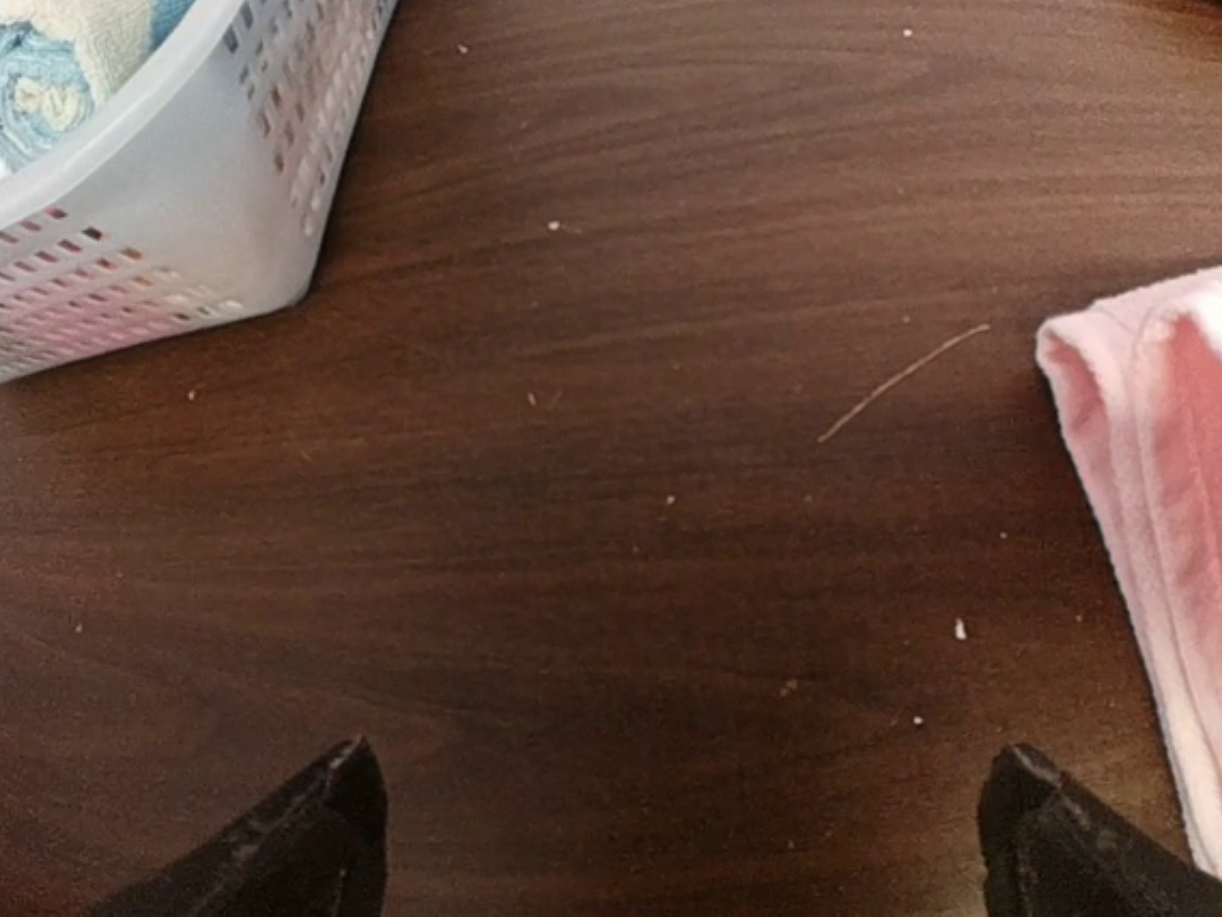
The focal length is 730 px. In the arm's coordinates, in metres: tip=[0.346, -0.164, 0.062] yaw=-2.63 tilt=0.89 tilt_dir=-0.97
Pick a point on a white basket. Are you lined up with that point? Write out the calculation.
White basket: at (175, 216)
Where the gripper would land, going straight down: (708, 784)
Error right in the image ≈ -0.119 m
Error up in the image ≈ 0.110 m
Image right, in the arm's axes = (cos(yaw), sin(yaw)) = (cos(-2.63), sin(-2.63)) = (-0.872, -0.490)
Image up, in the arm's axes = (-sin(yaw), cos(yaw)) = (0.490, -0.872)
Move = error right * image right + error up * image up = -0.119 * (-0.872, -0.490) + 0.110 * (0.490, -0.872) = (0.158, -0.038) m
Goal = tip + move = (0.346, -0.164) + (0.158, -0.038) = (0.504, -0.202) m
Length of the move = sqrt(0.158^2 + (-0.038)^2) = 0.163 m
Lined up (within 0.02 m)? 0.163 >= 0.02, so no
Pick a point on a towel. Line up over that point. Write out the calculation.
Towel: at (1199, 388)
Where the gripper would land, going straight down: (708, 784)
Error right in the image ≈ 0.108 m
Error up in the image ≈ 0.068 m
Image right, in the arm's axes = (cos(yaw), sin(yaw)) = (cos(-2.63), sin(-2.63)) = (-0.872, -0.490)
Image up, in the arm's axes = (-sin(yaw), cos(yaw)) = (0.490, -0.872)
Move = error right * image right + error up * image up = 0.108 * (-0.872, -0.490) + 0.068 * (0.490, -0.872) = (-0.061, -0.112) m
Goal = tip + move = (0.346, -0.164) + (-0.061, -0.112) = (0.285, -0.276) m
Length of the move = sqrt((-0.061)^2 + (-0.112)^2) = 0.128 m
Lined up before moving (within 0.02 m)? 0.128 >= 0.02, so no
